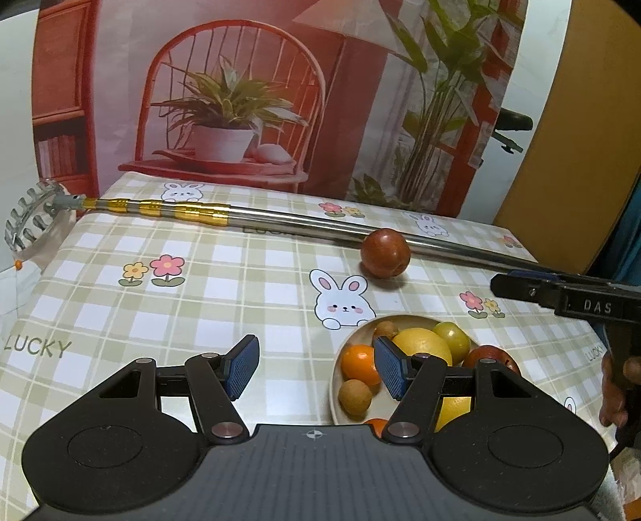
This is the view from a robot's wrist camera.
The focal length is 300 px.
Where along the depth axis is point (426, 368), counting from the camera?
3.6 in
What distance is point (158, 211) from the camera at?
14.6 in
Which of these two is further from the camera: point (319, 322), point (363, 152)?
point (363, 152)
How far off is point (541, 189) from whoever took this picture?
22.6 in
